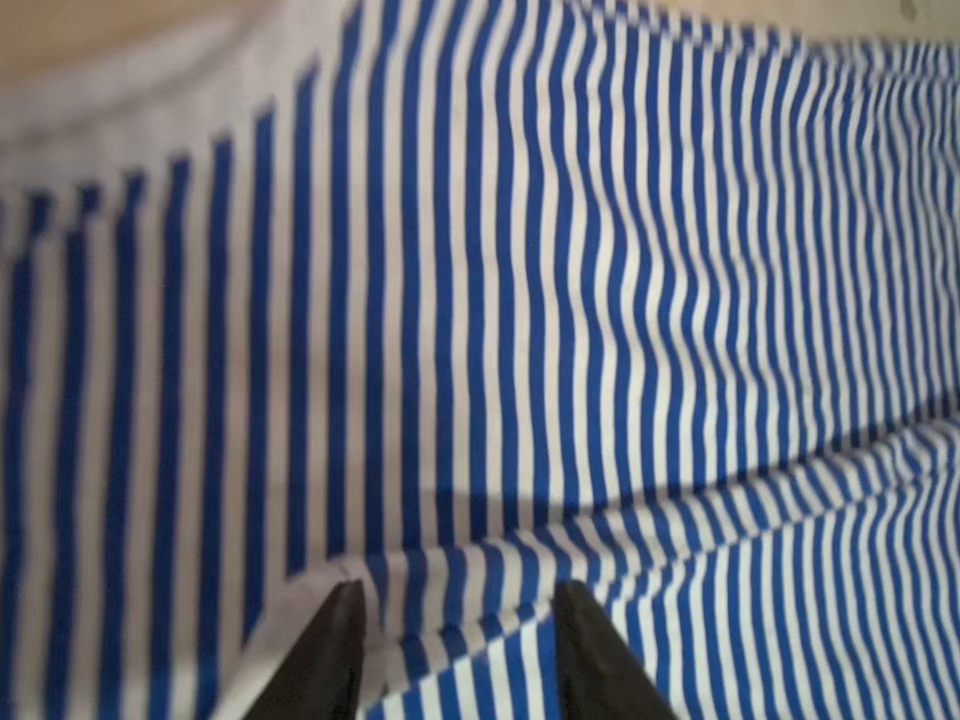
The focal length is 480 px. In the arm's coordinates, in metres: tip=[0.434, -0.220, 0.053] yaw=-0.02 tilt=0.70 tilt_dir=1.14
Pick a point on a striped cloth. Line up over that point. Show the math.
Striped cloth: pixel (522, 283)
Going straight down, the gripper lands at: (413, 563)
Error right in the image ≈ 0.033 m
Error up in the image ≈ 0.072 m
Image right, in the arm's axes = (cos(yaw), sin(yaw)) = (cos(-0.02), sin(-0.02)) = (1.000, -0.020)
Image up, in the arm's axes = (-sin(yaw), cos(yaw)) = (0.020, 1.000)
Move = error right × image right + error up × image up = 0.033 × (1.000, -0.020) + 0.072 × (0.020, 1.000) = (0.034, 0.071) m
Target = tip + move = (0.434, -0.220) + (0.034, 0.071) = (0.468, -0.149) m
Distance to move = √(0.034² + 0.071²) = 0.079 m
Already lined up (within 0.02 m)? 0.079 ≥ 0.02, so no
